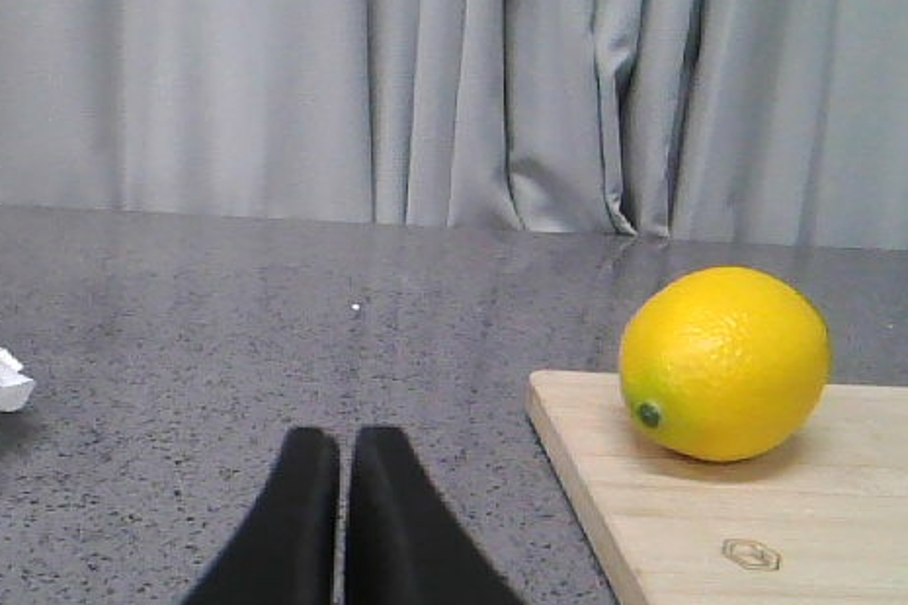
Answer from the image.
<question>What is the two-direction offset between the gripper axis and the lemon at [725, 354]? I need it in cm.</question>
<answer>13.2 centimeters right, 8.6 centimeters down</answer>
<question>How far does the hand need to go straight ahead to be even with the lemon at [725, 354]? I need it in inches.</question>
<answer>7.6 inches</answer>
